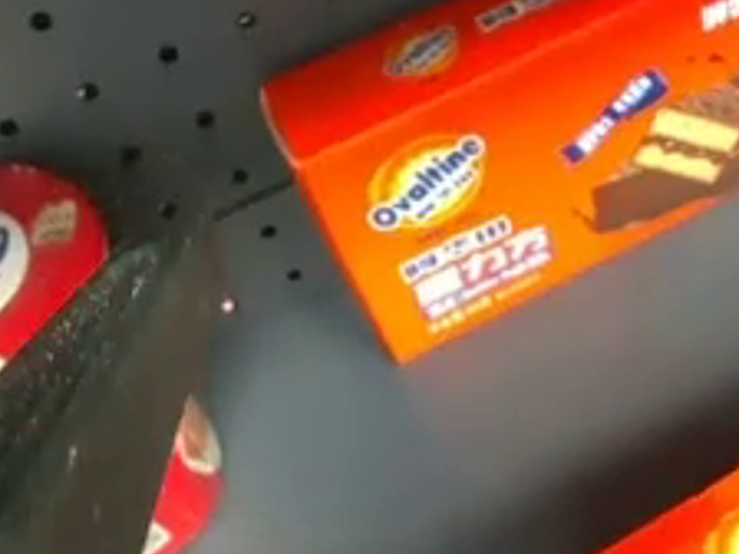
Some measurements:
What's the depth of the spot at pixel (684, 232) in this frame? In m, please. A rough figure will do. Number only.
0.37
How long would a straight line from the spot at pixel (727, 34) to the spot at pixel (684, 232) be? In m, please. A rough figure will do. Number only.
0.08
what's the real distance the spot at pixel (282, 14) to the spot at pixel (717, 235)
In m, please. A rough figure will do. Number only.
0.16
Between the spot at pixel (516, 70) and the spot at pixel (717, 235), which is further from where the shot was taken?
spot at pixel (717, 235)
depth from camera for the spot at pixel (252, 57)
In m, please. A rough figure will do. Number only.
0.34
